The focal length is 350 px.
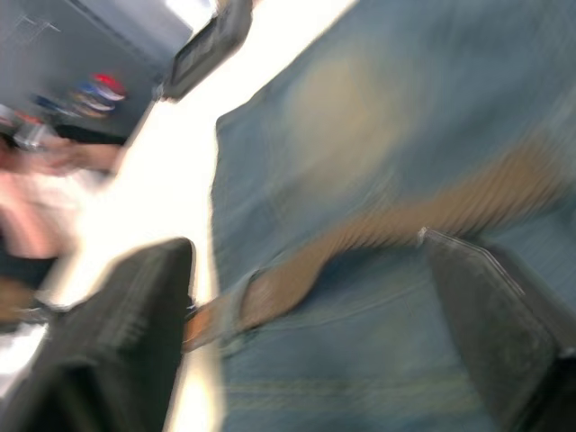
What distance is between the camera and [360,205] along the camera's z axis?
197 mm

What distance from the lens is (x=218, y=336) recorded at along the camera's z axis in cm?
23.1

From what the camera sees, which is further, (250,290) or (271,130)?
(271,130)

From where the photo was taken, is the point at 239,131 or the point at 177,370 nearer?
the point at 177,370

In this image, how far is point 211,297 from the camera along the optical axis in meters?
0.26

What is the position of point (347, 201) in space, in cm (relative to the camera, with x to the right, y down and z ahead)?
(3.6, -0.6, 20.7)

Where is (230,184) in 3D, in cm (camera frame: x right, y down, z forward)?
(-4.9, -2.4, 31.4)

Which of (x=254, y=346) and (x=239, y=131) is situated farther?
(x=239, y=131)

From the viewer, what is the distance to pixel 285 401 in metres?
0.17

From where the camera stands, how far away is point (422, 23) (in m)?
0.23

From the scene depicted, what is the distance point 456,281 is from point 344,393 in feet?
0.29

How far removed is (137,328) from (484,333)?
6.7 cm

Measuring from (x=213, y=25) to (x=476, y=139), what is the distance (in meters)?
0.51

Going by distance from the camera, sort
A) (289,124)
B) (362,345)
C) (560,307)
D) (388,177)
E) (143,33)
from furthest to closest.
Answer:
1. (143,33)
2. (289,124)
3. (388,177)
4. (362,345)
5. (560,307)

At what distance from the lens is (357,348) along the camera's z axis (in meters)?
0.15

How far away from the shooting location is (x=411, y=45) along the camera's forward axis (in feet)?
0.76

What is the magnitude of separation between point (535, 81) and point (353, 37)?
0.16 meters

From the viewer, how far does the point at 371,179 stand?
20.4 centimetres

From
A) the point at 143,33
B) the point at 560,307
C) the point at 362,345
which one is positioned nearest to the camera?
the point at 560,307

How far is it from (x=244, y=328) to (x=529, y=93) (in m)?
0.19

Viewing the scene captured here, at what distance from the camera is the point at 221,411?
203mm

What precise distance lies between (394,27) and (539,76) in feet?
0.40

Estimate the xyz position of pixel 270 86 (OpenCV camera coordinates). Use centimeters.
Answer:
(-1.6, -12.6, 35.4)
